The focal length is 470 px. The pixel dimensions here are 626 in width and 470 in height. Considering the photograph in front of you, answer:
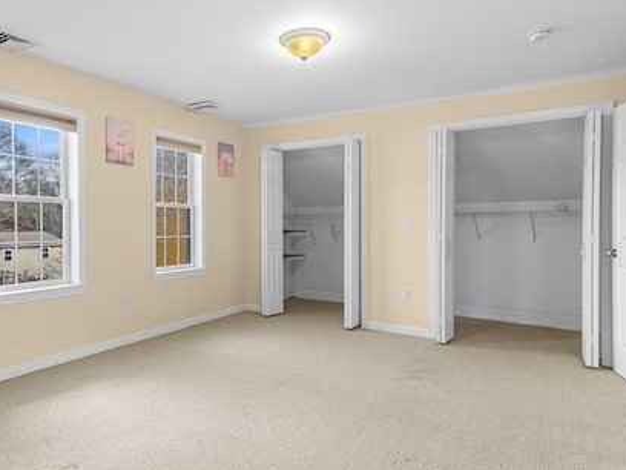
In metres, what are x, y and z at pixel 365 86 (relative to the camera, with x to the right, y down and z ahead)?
(0.47, -1.38, 4.49)

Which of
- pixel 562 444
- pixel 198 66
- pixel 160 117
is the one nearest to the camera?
pixel 562 444

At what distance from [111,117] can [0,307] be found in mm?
1885

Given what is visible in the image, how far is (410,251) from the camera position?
512 cm

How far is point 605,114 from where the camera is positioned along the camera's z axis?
4315 millimetres

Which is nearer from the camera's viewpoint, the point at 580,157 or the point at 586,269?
the point at 586,269

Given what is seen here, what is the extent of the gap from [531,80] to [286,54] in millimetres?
2287

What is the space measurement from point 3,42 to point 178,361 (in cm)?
273

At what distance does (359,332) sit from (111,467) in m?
3.32

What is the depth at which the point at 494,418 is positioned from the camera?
3.01 meters

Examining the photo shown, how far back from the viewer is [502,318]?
597 cm

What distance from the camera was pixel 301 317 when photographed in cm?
585

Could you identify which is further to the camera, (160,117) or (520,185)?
(520,185)

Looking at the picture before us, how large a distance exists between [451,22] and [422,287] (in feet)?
8.86

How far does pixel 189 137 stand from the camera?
5.05 m

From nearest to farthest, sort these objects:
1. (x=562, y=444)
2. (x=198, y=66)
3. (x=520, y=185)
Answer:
(x=562, y=444), (x=198, y=66), (x=520, y=185)

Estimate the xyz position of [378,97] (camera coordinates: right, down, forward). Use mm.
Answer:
(626, -1381, 4874)

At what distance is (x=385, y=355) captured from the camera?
4.30m

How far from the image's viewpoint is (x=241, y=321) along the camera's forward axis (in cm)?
541

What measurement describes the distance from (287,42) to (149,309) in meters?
2.84

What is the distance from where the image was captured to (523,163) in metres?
5.54

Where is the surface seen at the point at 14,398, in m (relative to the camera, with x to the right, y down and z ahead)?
(-1.95, 1.08, 2.86)

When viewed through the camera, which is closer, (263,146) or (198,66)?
(198,66)
